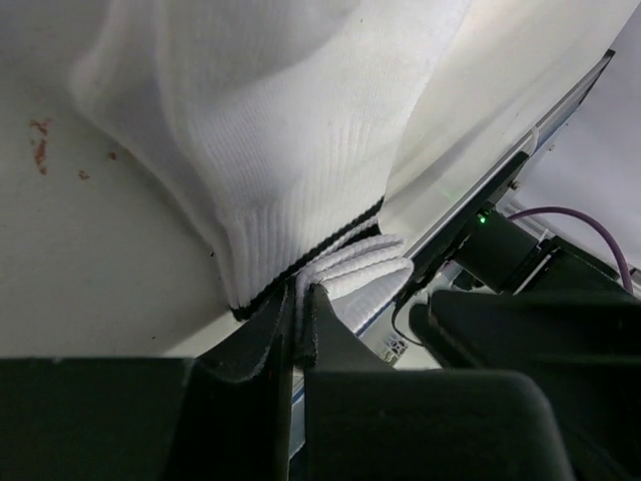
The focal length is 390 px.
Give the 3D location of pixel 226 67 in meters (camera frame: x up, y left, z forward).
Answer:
(0.031, 0.016, 0.069)

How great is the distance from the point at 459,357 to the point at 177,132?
13.4 centimetres

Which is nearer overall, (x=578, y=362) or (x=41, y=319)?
(x=41, y=319)

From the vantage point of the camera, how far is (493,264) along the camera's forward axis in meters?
0.35

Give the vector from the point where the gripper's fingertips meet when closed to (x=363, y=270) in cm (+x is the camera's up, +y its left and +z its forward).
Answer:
(0.7, -2.4, 0.9)

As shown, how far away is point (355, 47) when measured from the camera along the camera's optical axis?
0.09m

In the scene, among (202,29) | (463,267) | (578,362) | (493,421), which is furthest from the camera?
(463,267)

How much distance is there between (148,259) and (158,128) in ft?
0.11

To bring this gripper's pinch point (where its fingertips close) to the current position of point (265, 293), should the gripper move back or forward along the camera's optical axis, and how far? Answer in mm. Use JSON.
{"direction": "back", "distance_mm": 20}

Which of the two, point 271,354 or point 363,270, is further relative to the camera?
point 363,270

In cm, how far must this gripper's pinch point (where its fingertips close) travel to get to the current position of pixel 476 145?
16.8

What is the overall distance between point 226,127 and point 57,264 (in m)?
0.04

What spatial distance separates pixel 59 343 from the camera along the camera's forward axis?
84mm

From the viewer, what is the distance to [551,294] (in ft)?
0.51

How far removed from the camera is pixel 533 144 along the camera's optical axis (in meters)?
0.41

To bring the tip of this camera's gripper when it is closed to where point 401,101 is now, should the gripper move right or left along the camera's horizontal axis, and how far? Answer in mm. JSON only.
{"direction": "right", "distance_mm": 31}

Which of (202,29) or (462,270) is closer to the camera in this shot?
(202,29)

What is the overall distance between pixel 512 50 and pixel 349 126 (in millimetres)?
123

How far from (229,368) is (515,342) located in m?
0.12

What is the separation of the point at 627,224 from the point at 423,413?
0.70m

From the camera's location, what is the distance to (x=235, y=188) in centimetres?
8.9

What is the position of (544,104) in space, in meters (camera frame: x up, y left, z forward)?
(0.122, -0.199, 0.342)

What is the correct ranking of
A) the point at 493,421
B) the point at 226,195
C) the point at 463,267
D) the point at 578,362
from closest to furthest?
the point at 493,421 → the point at 226,195 → the point at 578,362 → the point at 463,267

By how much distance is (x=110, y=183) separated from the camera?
6.8 centimetres

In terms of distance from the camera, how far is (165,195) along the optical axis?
0.260ft

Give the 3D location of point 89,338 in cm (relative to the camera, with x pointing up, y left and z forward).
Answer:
(-2.2, 5.3, 9.0)

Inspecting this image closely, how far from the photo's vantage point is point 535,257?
0.34m
